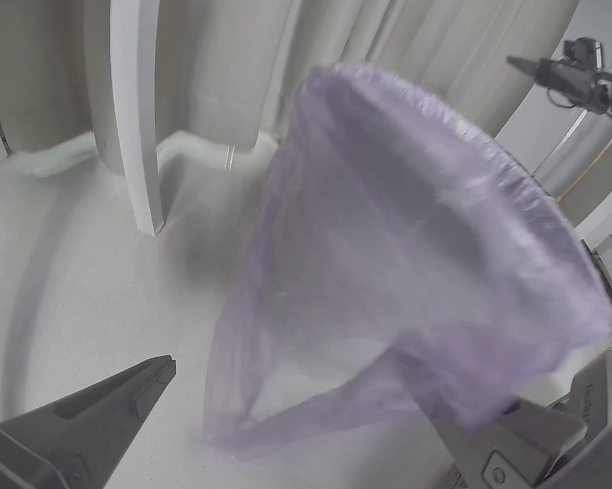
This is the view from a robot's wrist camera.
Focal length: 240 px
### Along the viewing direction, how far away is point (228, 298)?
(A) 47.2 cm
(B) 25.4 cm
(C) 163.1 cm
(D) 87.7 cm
(B) 25.4 cm

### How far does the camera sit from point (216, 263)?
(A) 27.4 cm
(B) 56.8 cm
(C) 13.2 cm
(A) 27.4 cm

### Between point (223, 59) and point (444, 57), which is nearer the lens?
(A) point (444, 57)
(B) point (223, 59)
(B) point (223, 59)

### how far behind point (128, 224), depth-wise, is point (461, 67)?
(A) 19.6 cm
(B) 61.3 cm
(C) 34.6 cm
(C) 34.6 cm

